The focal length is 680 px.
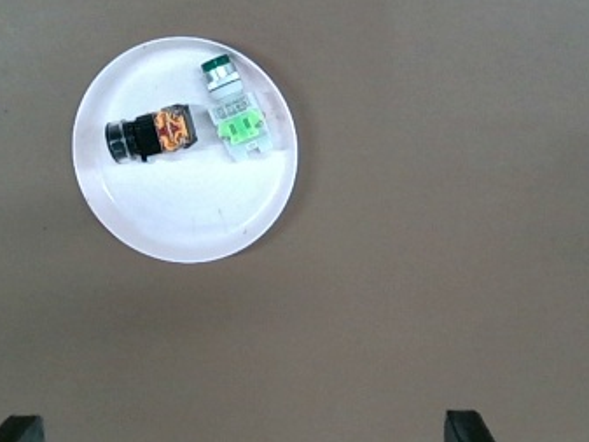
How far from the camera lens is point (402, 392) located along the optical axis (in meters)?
0.599

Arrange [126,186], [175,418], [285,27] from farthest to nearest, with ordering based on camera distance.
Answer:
[175,418] → [126,186] → [285,27]

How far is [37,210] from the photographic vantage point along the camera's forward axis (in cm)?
58.4

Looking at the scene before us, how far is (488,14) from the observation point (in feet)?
1.717

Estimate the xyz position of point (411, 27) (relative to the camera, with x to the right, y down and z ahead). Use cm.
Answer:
(9.3, -15.5, 52.9)

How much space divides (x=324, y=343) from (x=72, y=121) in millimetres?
286

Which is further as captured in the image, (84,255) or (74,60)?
(84,255)

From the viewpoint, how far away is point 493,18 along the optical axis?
524mm

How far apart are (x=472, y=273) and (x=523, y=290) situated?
45mm

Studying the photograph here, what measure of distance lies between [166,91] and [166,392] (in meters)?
0.266

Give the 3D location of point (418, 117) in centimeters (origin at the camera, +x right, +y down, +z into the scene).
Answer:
(10.0, -8.4, 54.5)

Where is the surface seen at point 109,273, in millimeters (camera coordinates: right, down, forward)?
(-161, 45, 592)

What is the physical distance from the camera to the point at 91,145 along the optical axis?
55.9 centimetres

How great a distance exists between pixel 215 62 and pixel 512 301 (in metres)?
0.315

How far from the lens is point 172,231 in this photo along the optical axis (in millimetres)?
577

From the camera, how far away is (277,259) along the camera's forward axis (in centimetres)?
58.0

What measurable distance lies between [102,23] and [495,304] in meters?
0.402

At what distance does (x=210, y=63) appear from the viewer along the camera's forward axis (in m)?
0.523

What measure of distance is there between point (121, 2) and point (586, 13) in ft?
1.215

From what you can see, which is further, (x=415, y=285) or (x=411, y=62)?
(x=415, y=285)

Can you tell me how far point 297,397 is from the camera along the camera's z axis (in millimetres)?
607

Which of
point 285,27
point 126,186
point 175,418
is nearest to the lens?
point 285,27
